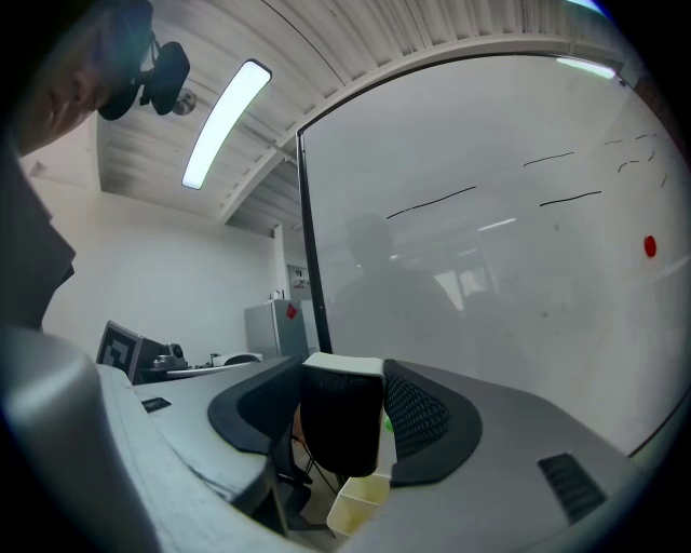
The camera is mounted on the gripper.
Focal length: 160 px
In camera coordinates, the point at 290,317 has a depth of 208.5 centimetres.
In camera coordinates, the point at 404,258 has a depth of 20.0 centimetres.
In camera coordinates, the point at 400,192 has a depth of 21.2 centimetres.
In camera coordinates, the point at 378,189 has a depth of 22.9 centimetres.
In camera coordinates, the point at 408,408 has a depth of 6.6 centimetres.
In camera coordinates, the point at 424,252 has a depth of 18.8 centimetres.
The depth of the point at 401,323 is 19.1 centimetres.
